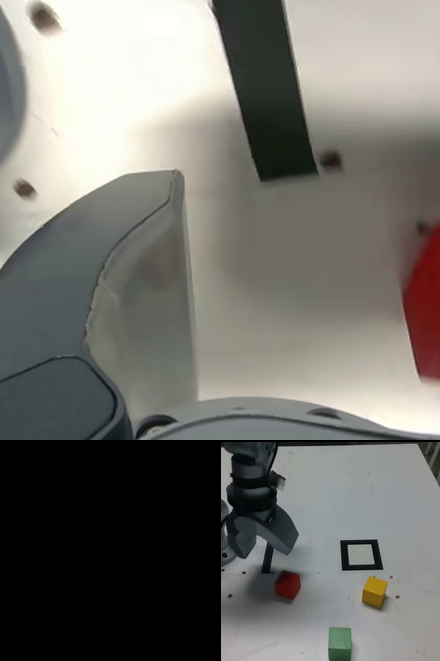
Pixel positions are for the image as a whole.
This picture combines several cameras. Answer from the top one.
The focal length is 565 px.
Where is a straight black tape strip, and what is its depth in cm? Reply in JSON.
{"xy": [248, 28], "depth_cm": 16.6}
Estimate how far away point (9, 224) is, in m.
0.233
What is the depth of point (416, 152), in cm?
18.2
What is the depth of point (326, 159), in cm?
18.9
